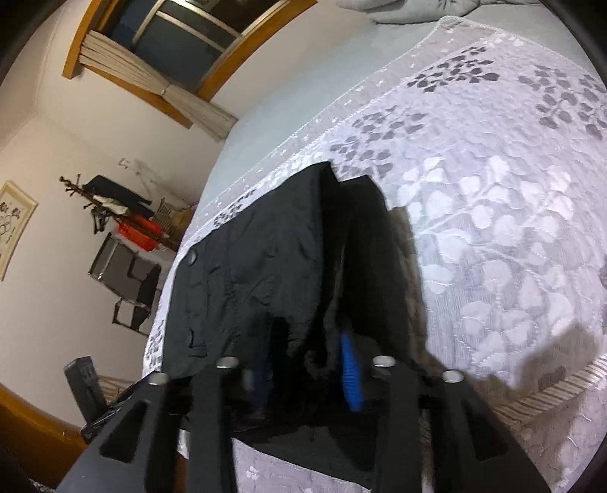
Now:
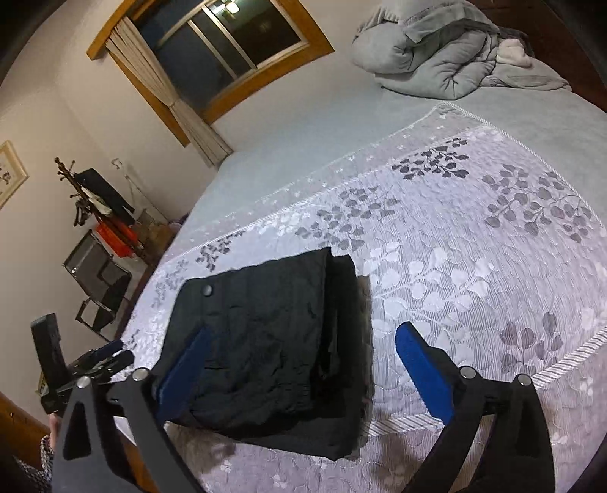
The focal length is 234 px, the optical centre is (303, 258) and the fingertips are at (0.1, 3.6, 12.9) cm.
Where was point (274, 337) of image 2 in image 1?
[259, 299]
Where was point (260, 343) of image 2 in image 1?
[243, 311]
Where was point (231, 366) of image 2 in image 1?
[211, 350]
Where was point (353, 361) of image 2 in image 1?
[390, 330]
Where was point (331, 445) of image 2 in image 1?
[364, 470]
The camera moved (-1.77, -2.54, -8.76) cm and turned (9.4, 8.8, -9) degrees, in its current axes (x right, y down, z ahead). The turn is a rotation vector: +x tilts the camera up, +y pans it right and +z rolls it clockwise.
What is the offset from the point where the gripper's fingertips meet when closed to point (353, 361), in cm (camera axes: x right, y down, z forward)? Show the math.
Same point in image 1: (390, 330)
Lens distortion: too large to triangulate
Estimated depth ≈ 22.2 cm
Right of the camera ≈ 5.2 cm
Down from the camera ≈ 10.7 cm
From the fingertips = (right, down, depth) - fingertips = (5.2, 10.7, 22.2) - (0.1, 3.6, 12.9) = (5.1, 7.1, 9.3) cm
Would closing now pinch that exact spot? no
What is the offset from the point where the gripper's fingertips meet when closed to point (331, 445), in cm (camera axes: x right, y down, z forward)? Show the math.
Same point in image 1: (364, 470)
Lens distortion: too large to triangulate
Estimated depth ≈ 16.3 cm
Right of the camera ≈ 2.6 cm
Down from the camera ≈ 17.2 cm
From the fingertips = (right, down, depth) - fingertips = (2.6, 17.2, 16.3) - (0.1, 3.6, 12.9) = (2.5, 13.6, 3.4) cm
Would closing now pinch that exact spot? no
